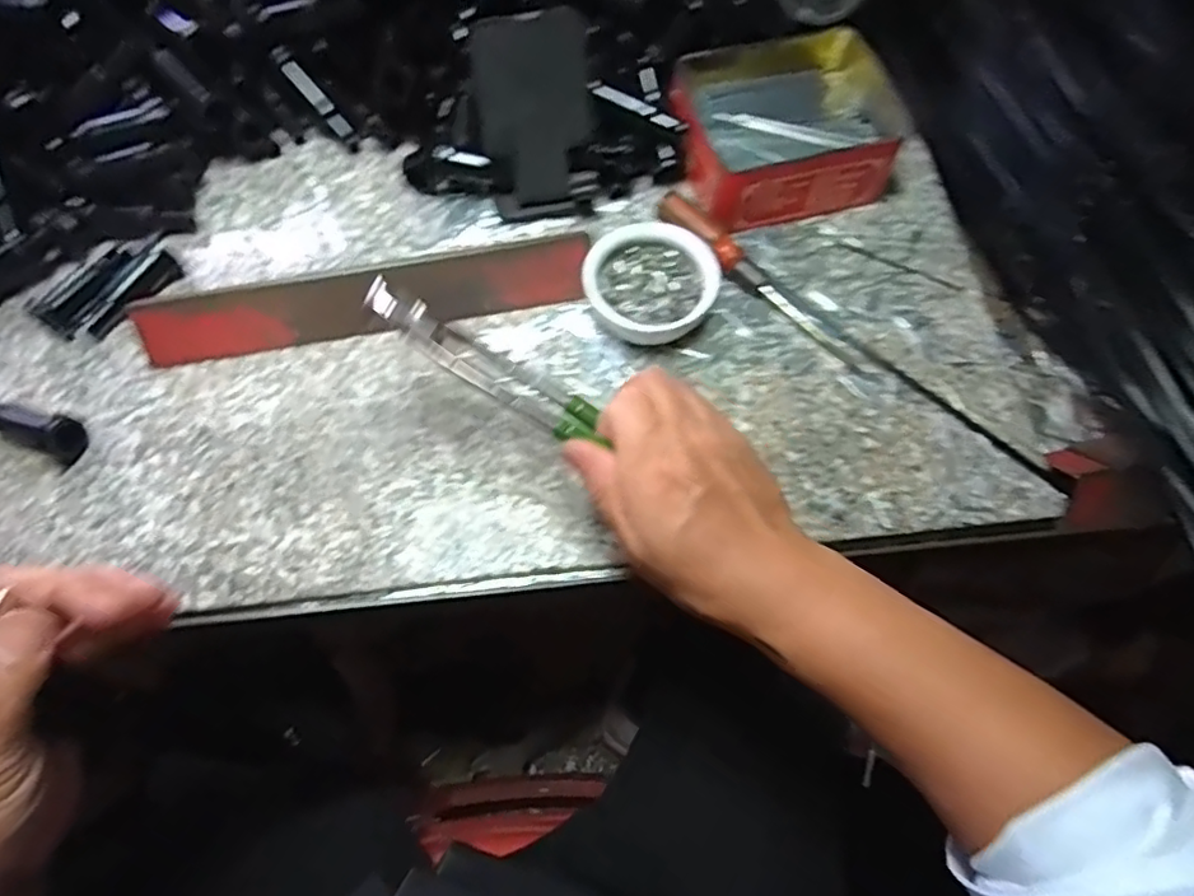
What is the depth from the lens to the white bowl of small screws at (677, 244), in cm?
40.7
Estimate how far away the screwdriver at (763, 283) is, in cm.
41.5
